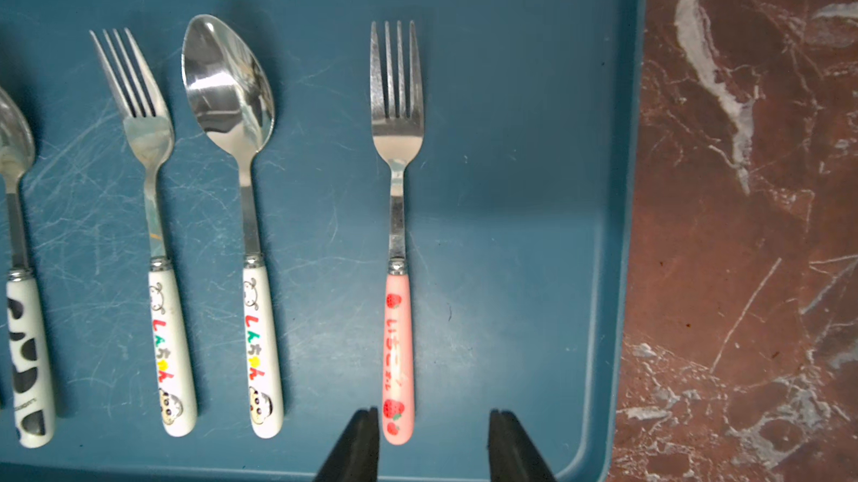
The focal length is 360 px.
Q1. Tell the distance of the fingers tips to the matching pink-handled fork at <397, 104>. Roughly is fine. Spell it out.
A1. Twelve centimetres

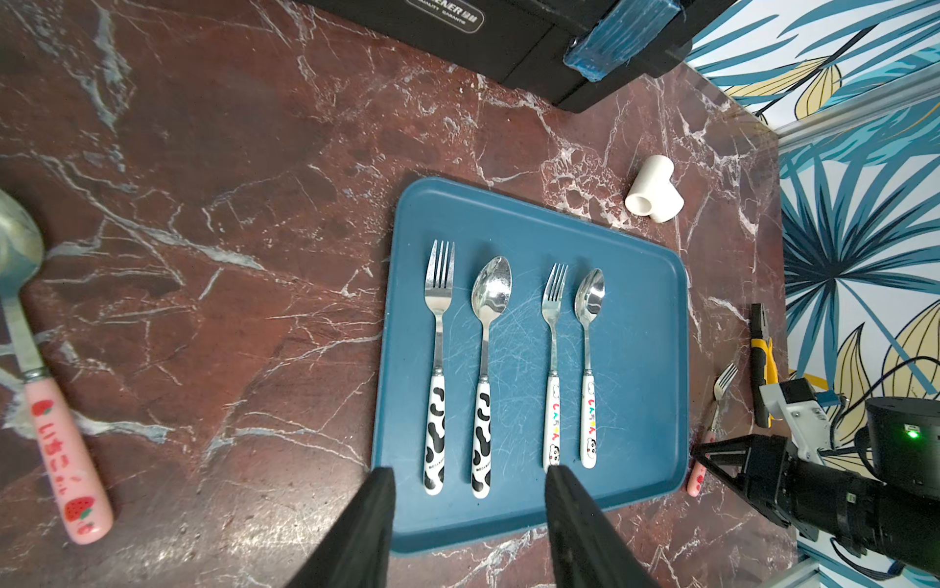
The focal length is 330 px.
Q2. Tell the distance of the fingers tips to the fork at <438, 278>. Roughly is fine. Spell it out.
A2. Eighteen centimetres

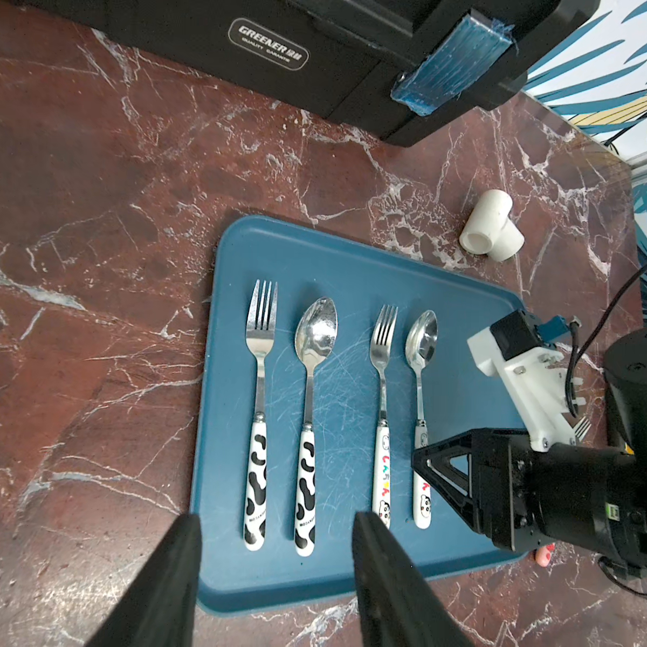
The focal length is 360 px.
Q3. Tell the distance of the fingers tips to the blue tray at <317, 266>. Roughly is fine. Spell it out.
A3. Twenty-four centimetres

